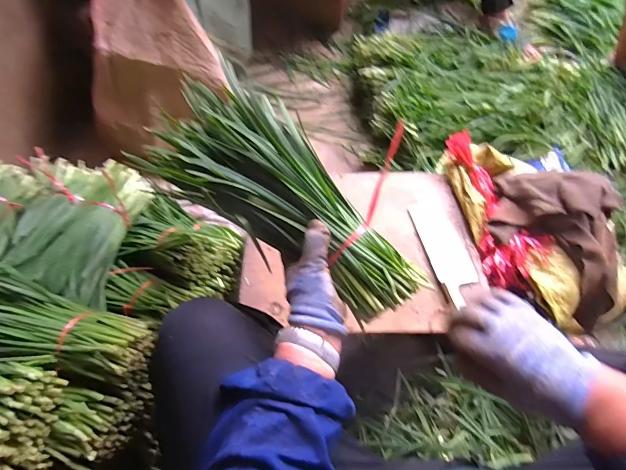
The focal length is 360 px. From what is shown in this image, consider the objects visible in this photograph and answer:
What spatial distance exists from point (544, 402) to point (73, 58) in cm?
154.8

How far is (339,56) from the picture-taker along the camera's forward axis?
1445mm

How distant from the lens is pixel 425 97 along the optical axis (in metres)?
1.10

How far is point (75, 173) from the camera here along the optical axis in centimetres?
75.1

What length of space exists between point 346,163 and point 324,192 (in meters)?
0.74

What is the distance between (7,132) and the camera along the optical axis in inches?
38.03

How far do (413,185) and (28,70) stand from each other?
1106 mm

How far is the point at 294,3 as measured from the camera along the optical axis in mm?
1363

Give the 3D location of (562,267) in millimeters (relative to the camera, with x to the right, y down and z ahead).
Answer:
(457, 60, 675)

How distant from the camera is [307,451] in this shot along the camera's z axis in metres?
0.32

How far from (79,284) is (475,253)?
2.291 feet

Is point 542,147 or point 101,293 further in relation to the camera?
point 542,147

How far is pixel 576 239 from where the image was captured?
0.69 m

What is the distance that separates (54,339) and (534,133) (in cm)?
135.3

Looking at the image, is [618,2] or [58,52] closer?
[58,52]

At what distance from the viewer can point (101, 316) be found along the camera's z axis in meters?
0.49

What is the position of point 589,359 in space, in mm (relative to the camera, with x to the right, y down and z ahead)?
(265, 119, 354)

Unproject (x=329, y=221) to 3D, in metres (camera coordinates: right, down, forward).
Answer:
(0.018, -0.016, 0.427)

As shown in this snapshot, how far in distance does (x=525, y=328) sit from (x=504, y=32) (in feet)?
4.59

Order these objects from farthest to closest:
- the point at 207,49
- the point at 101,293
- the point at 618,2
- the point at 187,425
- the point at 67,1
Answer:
the point at 618,2 > the point at 67,1 > the point at 207,49 > the point at 101,293 > the point at 187,425

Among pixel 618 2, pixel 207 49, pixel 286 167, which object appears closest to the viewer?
pixel 286 167

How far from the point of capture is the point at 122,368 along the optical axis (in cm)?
45.4

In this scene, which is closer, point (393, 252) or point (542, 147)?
point (393, 252)
